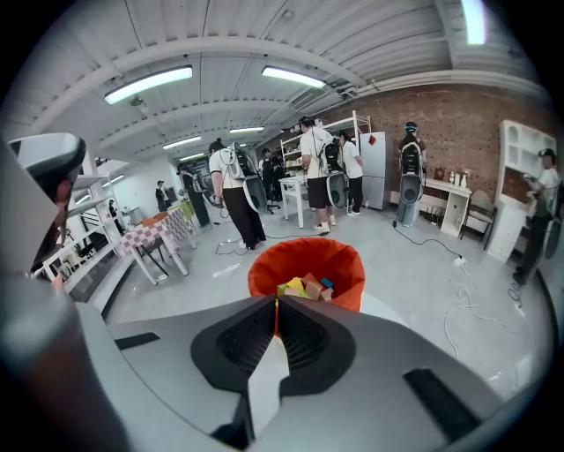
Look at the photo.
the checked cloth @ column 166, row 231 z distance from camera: 1.14 metres.
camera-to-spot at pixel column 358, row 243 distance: 1.53 metres.
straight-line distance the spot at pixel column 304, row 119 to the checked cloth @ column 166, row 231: 2.04 metres.
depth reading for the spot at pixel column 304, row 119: 1.35 metres.
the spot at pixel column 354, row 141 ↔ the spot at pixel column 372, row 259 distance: 2.26 metres.
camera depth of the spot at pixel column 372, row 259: 1.26 metres.
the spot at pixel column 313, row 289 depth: 0.26 metres.
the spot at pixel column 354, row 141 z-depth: 2.12 metres.
